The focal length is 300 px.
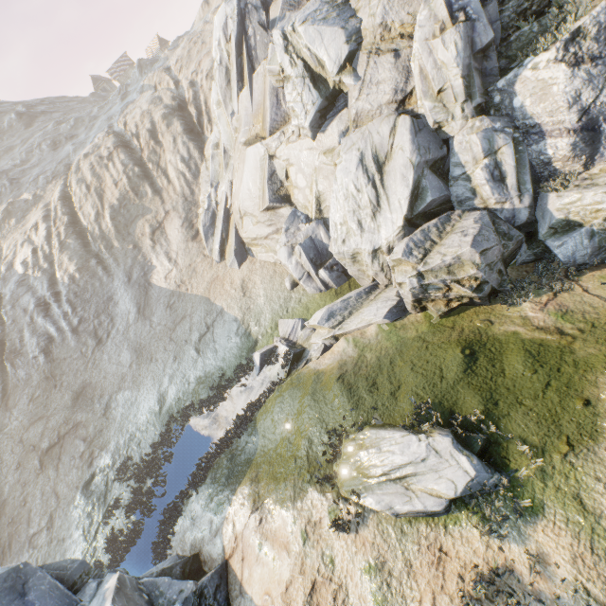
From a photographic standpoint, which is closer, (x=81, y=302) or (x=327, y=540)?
(x=327, y=540)

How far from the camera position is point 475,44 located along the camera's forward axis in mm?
9531

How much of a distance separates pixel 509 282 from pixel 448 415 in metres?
4.87

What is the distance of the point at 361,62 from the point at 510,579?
17.2 meters

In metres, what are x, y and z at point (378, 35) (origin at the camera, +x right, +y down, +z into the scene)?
(3.08, -10.95, 12.40)

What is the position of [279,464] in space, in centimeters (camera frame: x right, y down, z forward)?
(-84, 583, 1095)

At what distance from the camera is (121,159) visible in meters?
32.7

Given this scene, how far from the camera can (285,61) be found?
15000 mm

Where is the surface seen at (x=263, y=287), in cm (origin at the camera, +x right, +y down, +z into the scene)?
(-250, -99, 1930)

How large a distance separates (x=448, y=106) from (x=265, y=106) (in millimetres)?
11608

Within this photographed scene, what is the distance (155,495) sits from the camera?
592 inches

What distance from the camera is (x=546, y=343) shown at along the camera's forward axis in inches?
317

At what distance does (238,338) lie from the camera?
18.3 meters

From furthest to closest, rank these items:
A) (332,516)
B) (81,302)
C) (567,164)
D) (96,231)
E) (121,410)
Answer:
1. (96,231)
2. (81,302)
3. (121,410)
4. (567,164)
5. (332,516)

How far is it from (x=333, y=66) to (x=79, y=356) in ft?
88.4

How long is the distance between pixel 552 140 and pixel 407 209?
4.52m

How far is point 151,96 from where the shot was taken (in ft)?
122

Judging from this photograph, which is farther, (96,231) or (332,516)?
(96,231)

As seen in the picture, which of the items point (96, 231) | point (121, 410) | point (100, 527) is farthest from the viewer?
point (96, 231)

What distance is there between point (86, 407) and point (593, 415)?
2722 centimetres

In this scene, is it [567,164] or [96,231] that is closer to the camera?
[567,164]

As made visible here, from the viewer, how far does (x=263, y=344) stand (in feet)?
55.2

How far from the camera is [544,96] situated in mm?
9156
